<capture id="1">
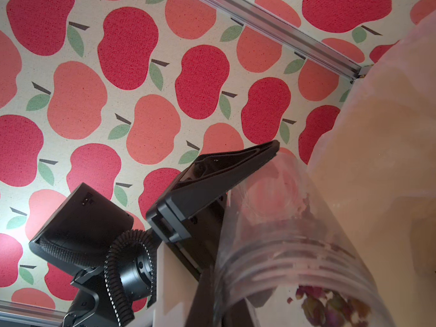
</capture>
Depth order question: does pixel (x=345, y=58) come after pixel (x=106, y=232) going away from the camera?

Yes.

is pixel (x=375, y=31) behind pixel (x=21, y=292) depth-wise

No.

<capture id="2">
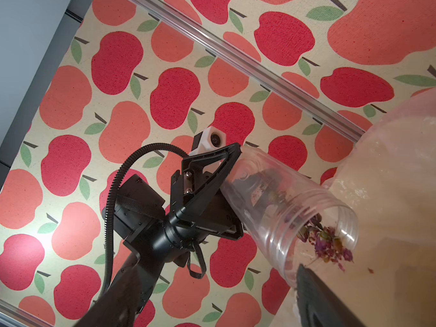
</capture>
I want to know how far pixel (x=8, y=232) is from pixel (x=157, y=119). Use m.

0.60 metres.

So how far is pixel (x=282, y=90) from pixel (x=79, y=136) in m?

0.64 metres.

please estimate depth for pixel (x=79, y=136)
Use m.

0.67 metres.

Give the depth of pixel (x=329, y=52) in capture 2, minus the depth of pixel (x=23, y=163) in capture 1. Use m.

-0.13 metres.

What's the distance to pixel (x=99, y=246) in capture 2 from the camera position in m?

0.71 metres.

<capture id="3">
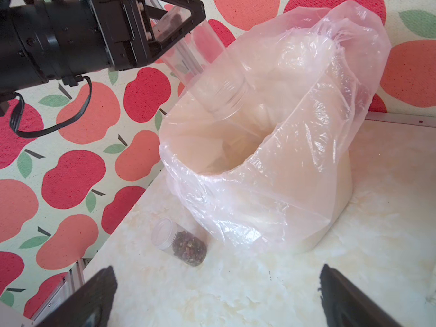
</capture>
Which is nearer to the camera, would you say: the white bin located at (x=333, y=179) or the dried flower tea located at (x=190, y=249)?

The white bin.

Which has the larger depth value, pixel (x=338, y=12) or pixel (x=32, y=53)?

Pixel (x=338, y=12).

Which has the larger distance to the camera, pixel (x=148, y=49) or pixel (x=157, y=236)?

Pixel (x=157, y=236).

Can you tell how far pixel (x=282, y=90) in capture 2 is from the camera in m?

0.66 metres.

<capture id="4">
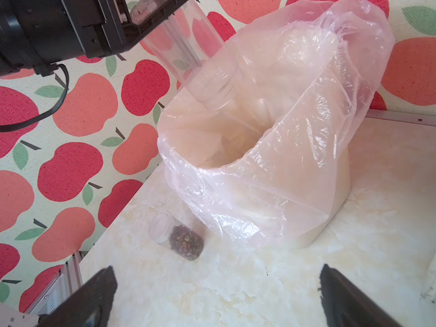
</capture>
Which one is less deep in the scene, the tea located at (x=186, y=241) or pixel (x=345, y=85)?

Pixel (x=345, y=85).

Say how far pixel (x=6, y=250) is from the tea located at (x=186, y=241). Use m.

0.57 metres.

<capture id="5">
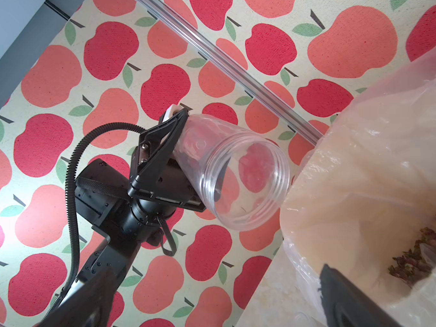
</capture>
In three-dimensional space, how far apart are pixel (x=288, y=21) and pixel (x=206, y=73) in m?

0.32 metres.

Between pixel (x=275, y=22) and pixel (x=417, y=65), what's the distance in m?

0.35 metres.

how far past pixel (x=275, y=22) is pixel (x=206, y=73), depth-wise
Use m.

0.24 metres.

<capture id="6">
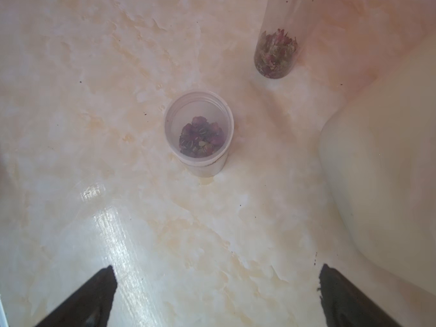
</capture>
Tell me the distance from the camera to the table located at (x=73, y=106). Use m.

0.29 metres.

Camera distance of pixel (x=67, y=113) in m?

0.28 metres.

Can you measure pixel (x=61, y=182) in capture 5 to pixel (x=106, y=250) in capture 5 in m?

0.54 metres.

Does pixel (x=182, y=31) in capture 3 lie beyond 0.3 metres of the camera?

No.

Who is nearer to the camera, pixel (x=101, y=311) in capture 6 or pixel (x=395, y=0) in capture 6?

Pixel (x=101, y=311) in capture 6.

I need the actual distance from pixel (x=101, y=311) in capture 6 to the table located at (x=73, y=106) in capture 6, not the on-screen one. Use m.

0.28 metres.

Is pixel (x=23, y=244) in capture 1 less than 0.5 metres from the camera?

No.

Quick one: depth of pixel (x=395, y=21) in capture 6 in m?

0.31 metres.

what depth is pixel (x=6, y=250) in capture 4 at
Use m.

0.62 metres.

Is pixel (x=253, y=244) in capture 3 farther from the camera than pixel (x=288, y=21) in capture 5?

No.

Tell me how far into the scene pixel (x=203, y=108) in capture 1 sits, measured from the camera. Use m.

0.61 metres.

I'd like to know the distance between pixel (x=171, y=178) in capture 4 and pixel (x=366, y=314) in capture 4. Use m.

0.23 metres.

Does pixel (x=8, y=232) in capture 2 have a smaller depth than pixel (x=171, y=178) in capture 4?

No.

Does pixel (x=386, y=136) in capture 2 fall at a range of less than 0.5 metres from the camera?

Yes.

